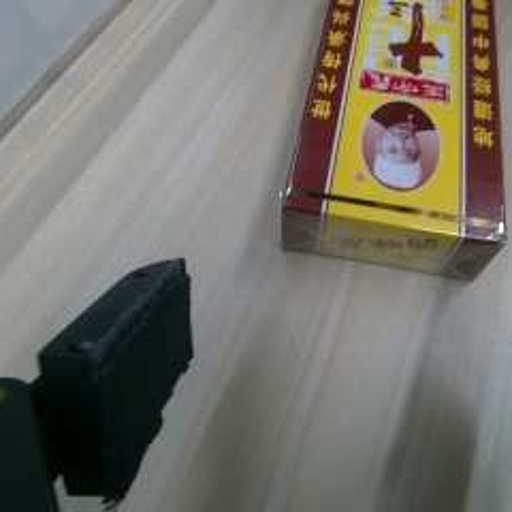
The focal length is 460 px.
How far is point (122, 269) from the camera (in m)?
0.134
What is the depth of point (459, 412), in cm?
12.4
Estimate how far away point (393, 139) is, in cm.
12.8
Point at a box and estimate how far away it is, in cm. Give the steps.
Location: (393, 197)
Edges: (297, 140), (500, 140)
Span in the image = 500 - 297 = 203 px
Actual span ≈ 5.7 cm
Distance = focal length · actual span / span in the image = 460 · 5.7 / 203 = 12.9 cm
